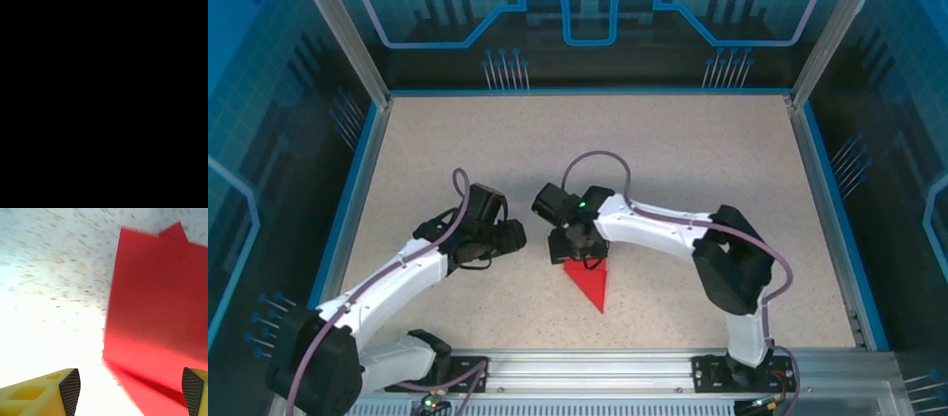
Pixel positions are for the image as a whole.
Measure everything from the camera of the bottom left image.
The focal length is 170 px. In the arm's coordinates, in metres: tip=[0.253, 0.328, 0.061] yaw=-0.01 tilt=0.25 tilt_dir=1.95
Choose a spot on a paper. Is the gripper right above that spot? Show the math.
Paper: pixel (184, 294)
Going straight down, the gripper lands at: (137, 340)
Error right in the picture ≈ 0.037 m
Error up in the picture ≈ 0.039 m
Picture right, in the arm's axes = (cos(yaw), sin(yaw)) = (cos(-0.01), sin(-0.01)) = (1.000, -0.010)
Picture up, in the arm's axes = (-sin(yaw), cos(yaw)) = (0.010, 1.000)
Move = error right × picture right + error up × picture up = 0.037 × (1.000, -0.010) + 0.039 × (0.010, 1.000) = (0.037, 0.039) m
Goal = tip + move = (0.253, 0.328) + (0.037, 0.039) = (0.290, 0.367) m
Length of the move = √(0.037² + 0.039²) = 0.054 m
Lined up (within 0.02 m)? 0.054 ≥ 0.02, so no
